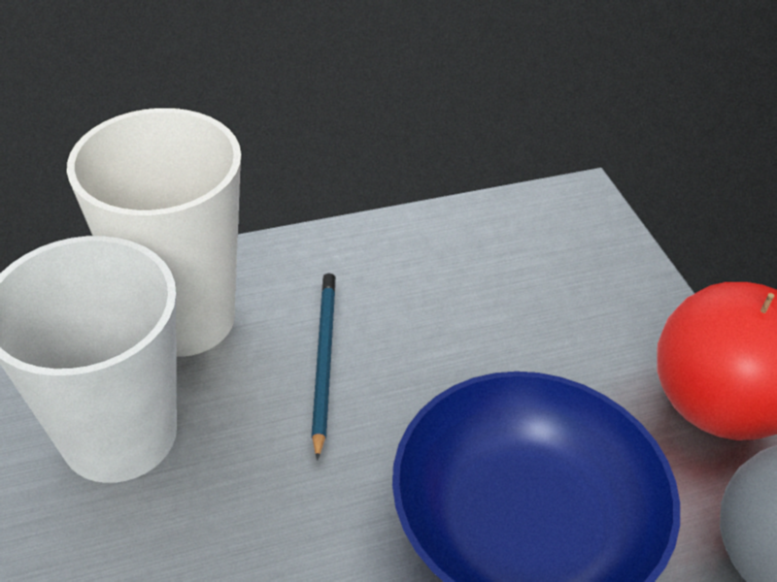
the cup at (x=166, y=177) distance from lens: 45 cm
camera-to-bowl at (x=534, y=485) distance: 42 cm
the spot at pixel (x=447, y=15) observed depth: 250 cm
